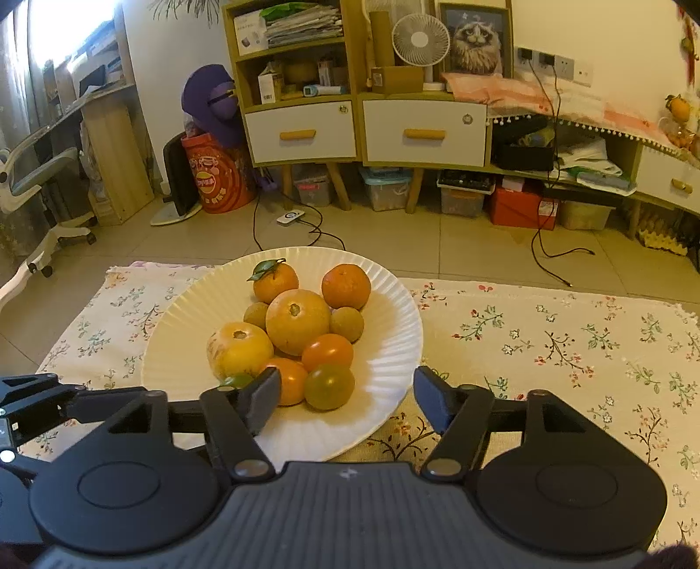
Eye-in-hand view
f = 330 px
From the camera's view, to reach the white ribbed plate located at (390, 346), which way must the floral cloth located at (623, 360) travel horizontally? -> left
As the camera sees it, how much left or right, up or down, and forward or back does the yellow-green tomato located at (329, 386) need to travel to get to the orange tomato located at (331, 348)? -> right: 0.00 meters; up: 0.02 meters; forward: 0.03 meters
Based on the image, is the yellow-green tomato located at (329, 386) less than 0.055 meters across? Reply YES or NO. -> YES
